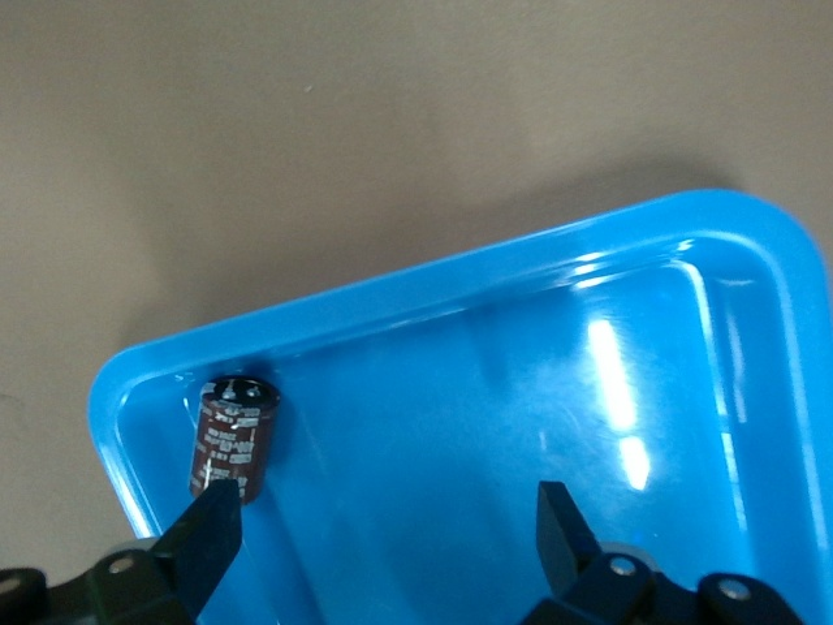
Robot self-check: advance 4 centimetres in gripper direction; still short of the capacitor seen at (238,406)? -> no
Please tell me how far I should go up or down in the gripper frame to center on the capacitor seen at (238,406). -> up by 2.7 centimetres
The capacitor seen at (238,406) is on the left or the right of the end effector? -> left
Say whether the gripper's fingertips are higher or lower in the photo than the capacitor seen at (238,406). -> lower
